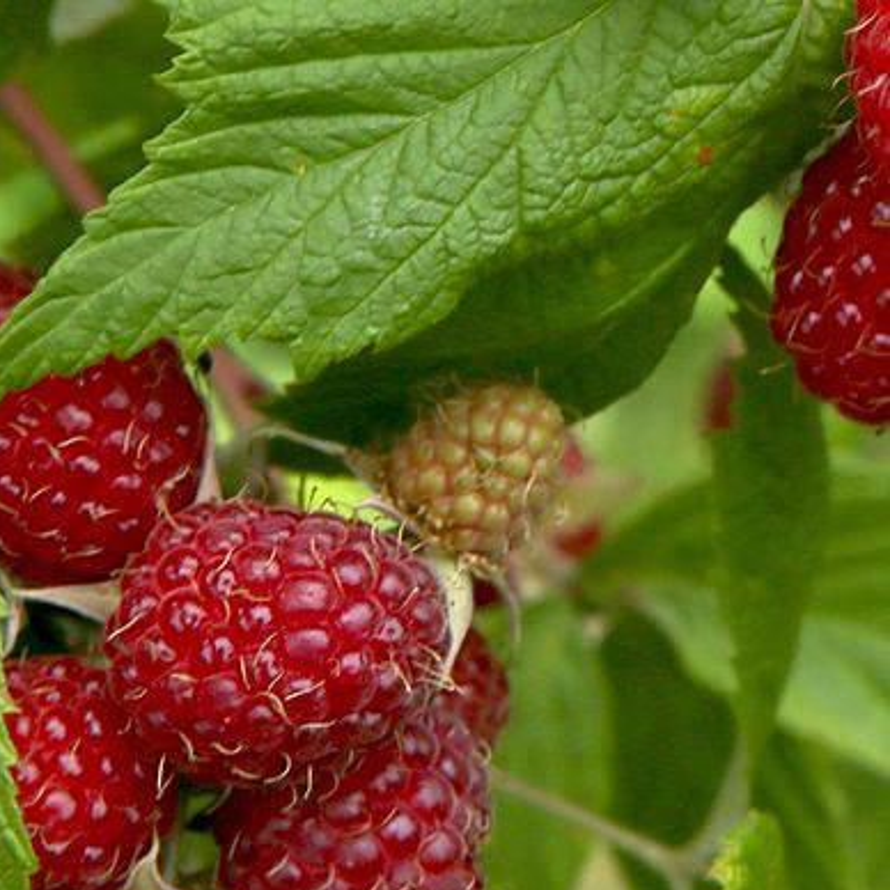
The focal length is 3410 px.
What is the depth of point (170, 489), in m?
0.235
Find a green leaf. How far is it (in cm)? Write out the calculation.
Location: (767, 508)
Edges: (730, 251), (758, 751)
Size in pixels = √((758 − 730)² + (751 − 251)²) = 501 px
True size ≈ 3.9 cm
Depth = focal length × true size / size in pixels = 3410 × 3.9 / 501 = 26.5 cm
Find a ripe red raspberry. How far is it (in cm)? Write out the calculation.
Location: (271, 638)
Edges: (108, 657), (446, 620)
Size in pixels = √((446 − 108)² + (657 − 620)²) = 340 px
True size ≈ 2.2 cm
Depth = focal length × true size / size in pixels = 3410 × 2.2 / 340 = 22.1 cm
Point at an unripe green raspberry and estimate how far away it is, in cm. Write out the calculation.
Location: (478, 471)
Edges: (402, 512), (563, 420)
Size in pixels = √((563 − 402)² + (512 − 420)²) = 185 px
True size ≈ 1.3 cm
Depth = focal length × true size / size in pixels = 3410 × 1.3 / 185 = 24.0 cm
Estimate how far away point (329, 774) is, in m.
0.232
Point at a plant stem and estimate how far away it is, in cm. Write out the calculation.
Location: (606, 831)
Edges: (494, 776), (700, 875)
Size in pixels = √((700 − 494)² + (875 − 776)²) = 229 px
True size ≈ 1.9 cm
Depth = focal length × true size / size in pixels = 3410 × 1.9 / 229 = 28.3 cm
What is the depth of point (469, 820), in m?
0.236
